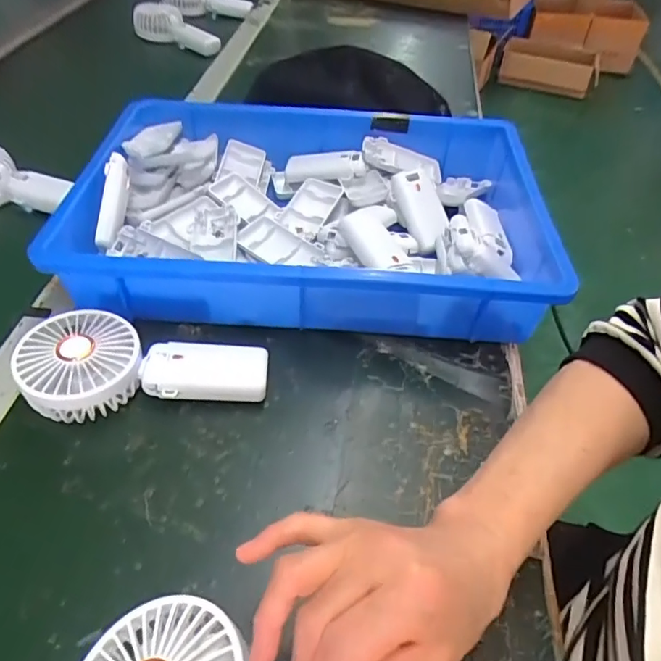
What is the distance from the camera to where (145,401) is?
412 millimetres

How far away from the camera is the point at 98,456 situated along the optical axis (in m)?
0.380

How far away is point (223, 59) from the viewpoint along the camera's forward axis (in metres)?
0.955

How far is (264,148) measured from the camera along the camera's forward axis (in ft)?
2.124

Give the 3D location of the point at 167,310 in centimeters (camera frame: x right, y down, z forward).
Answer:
(-14.2, -1.7, 45.9)

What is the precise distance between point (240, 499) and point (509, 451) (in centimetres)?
18.0

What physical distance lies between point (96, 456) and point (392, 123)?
47.2 cm

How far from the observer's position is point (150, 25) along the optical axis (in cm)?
104.9

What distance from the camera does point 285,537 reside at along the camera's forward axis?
26.2 centimetres

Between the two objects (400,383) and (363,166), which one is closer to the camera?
(400,383)

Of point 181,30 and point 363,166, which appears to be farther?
point 181,30

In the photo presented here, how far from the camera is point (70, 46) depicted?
1003mm

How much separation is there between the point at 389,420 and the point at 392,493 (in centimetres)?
5.9

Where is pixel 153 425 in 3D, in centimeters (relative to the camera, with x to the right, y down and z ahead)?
(-13.4, 7.2, 40.0)

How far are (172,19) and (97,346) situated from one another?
2.952 ft

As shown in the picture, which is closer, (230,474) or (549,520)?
(549,520)

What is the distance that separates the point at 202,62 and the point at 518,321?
0.899 m

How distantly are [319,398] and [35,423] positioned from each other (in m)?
0.213

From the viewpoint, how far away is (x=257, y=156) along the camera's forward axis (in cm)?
63.2

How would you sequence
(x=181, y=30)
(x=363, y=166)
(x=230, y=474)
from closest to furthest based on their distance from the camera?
(x=230, y=474)
(x=363, y=166)
(x=181, y=30)

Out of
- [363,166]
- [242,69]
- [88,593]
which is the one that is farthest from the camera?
[242,69]

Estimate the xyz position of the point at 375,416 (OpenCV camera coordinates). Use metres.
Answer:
(0.035, 0.067, 0.414)

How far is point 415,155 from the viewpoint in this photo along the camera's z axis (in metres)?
0.624
